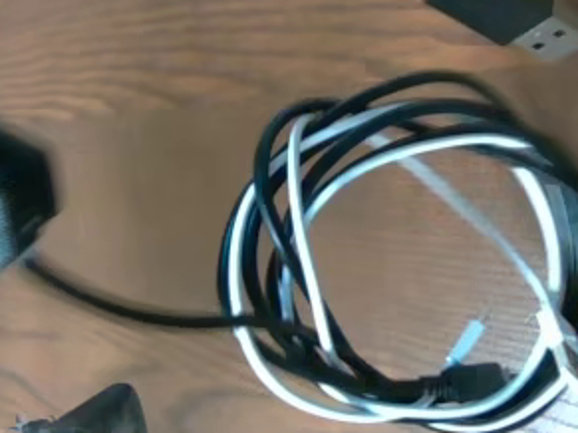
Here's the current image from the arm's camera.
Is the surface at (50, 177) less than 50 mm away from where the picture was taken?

No.

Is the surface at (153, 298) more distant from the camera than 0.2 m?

Yes.

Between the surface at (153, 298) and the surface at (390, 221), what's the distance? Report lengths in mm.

220 mm.

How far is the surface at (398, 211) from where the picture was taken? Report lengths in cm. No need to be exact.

33 cm.

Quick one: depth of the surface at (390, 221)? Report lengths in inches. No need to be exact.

13 in.

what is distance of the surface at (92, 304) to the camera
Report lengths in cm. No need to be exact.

54 cm.

